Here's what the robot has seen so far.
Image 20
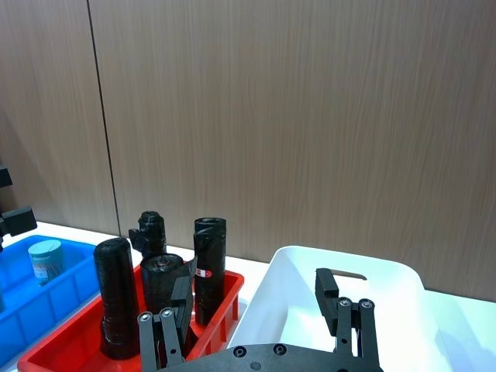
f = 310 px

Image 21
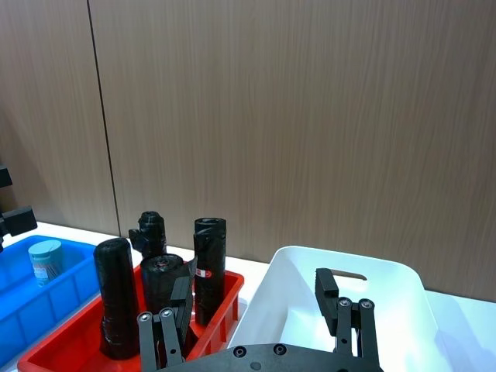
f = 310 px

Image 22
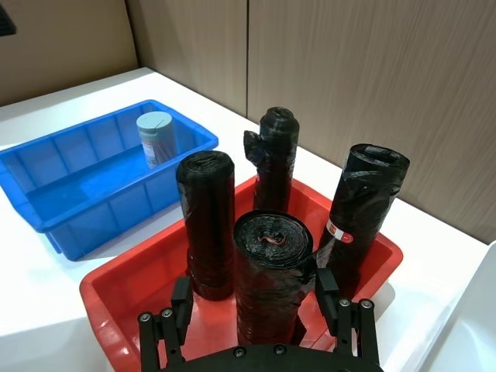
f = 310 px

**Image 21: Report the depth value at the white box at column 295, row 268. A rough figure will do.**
48 cm.

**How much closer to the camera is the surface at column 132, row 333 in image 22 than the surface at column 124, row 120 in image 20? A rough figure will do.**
36 cm.

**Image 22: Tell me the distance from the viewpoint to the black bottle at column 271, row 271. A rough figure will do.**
16 cm.

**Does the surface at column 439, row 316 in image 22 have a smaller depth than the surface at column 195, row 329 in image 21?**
Yep.

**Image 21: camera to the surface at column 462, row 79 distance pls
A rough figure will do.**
45 cm.

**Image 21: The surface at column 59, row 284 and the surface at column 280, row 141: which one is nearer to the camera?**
The surface at column 59, row 284.

